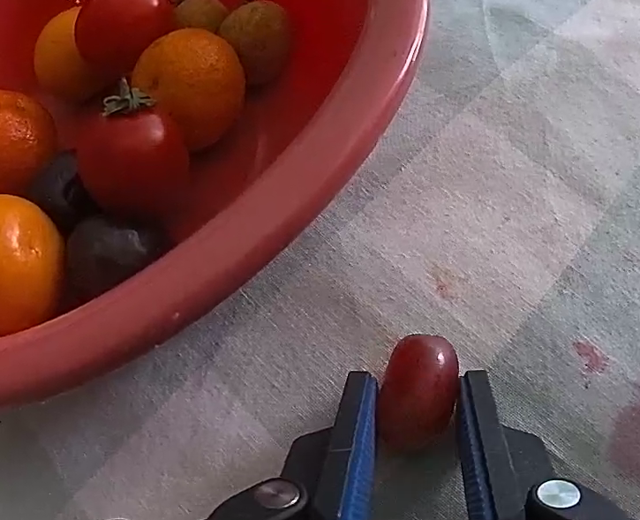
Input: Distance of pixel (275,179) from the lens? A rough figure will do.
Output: 9 cm
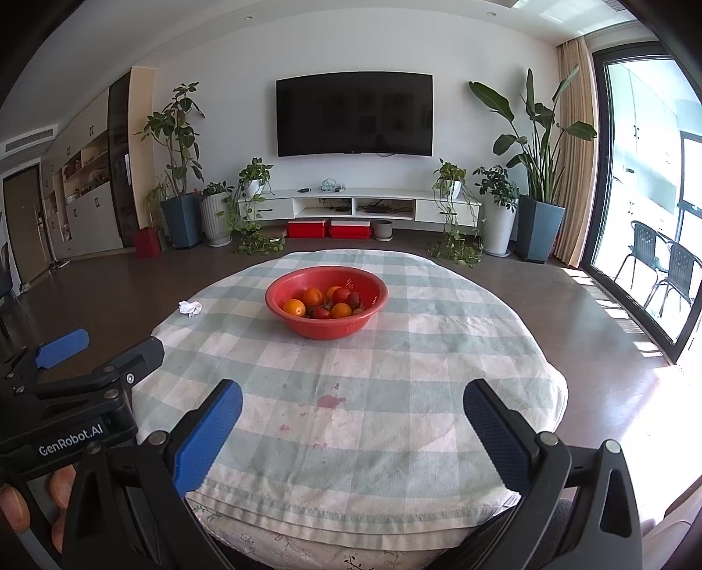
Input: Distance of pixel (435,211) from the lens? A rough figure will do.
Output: 194 cm
